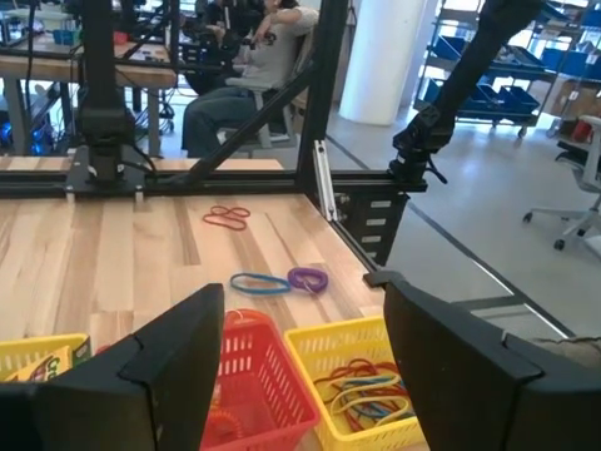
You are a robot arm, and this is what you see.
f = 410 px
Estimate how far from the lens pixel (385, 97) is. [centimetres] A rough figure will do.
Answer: 412 centimetres
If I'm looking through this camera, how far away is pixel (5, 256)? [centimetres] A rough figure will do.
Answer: 49 centimetres
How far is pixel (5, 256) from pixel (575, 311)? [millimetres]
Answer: 2392 millimetres
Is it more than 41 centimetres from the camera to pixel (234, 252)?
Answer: yes
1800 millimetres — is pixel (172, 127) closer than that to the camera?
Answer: no
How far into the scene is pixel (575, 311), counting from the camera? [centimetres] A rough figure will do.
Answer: 209 centimetres
